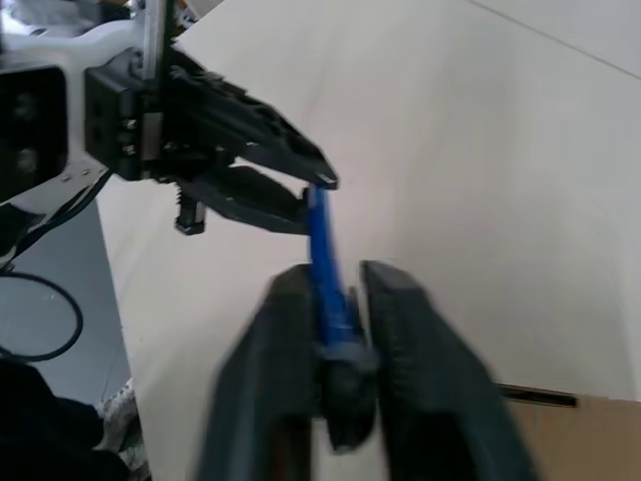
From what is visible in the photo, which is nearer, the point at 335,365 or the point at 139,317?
the point at 335,365

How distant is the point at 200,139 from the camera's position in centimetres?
16.7

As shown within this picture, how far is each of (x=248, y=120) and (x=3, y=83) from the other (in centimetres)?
7.7

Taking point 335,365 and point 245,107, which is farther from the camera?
point 245,107

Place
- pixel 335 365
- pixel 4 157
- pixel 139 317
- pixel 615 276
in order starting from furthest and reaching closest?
pixel 139 317 > pixel 615 276 > pixel 4 157 > pixel 335 365

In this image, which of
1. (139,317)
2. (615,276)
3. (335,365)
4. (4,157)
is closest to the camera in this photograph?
(335,365)

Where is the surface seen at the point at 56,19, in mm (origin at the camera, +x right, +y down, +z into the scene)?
(-118, -99, 188)

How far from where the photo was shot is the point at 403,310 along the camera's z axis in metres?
0.07

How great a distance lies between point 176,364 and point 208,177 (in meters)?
0.20

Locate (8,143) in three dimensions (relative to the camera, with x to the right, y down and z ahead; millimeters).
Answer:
(-102, -32, 137)

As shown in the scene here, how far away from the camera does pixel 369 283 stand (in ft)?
0.28

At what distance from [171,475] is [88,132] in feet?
0.72

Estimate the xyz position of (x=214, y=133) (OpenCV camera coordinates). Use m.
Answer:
(-0.040, -0.041, 0.163)

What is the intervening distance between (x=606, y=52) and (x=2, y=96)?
1.101 feet

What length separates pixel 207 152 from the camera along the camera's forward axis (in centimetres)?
16.9

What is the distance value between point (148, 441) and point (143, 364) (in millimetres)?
58

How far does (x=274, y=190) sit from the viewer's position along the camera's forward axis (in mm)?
155

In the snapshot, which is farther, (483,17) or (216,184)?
(483,17)

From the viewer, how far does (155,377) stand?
0.31m

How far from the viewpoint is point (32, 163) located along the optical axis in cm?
14.8

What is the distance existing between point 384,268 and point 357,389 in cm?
3.0

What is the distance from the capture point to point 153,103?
6.25 inches

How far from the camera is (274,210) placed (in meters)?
0.15
